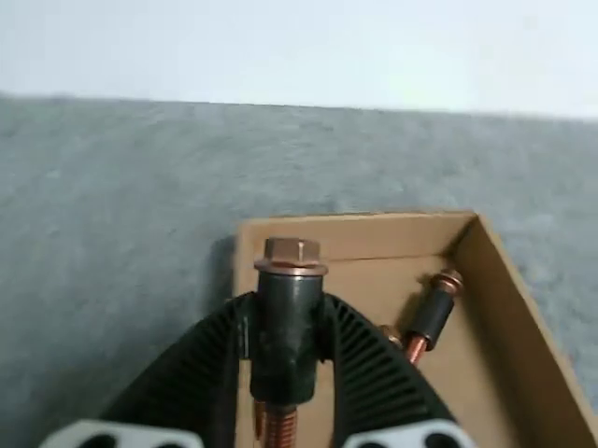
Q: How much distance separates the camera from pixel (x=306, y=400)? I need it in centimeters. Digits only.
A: 11.8
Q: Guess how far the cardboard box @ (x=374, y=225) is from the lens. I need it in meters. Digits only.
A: 0.263
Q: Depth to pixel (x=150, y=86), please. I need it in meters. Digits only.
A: 0.397
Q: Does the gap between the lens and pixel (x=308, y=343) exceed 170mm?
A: No
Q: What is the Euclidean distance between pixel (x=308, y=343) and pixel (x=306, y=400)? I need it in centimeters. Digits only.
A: 1.6
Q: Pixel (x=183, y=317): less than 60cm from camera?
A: Yes
